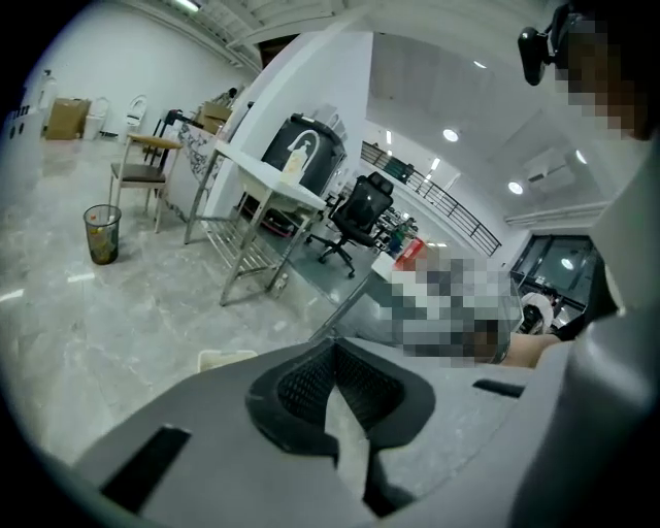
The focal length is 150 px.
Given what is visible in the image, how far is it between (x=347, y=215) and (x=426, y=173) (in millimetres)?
6079

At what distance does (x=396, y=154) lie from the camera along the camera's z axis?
5614 mm

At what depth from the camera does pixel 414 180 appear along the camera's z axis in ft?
18.501

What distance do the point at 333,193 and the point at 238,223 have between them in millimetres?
3394

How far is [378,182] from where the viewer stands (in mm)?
1759

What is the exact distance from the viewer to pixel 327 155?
120.5 cm

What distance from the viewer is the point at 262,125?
0.963m

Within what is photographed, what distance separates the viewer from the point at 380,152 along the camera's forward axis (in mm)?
5741

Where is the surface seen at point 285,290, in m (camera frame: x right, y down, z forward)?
(-0.362, 0.229, 1.185)

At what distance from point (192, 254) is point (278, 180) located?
3.167ft

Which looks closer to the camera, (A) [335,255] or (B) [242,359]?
(B) [242,359]

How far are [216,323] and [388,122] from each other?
7.783 meters

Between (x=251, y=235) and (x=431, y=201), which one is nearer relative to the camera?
(x=251, y=235)

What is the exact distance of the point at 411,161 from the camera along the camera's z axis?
5491 mm

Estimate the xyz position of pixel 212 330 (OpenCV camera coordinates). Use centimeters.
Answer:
(-63.6, 37.4, 68.0)

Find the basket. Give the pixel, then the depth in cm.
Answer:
(225, 357), 53.9 cm

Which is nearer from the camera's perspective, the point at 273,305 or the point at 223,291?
the point at 223,291

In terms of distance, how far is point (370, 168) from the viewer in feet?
19.071
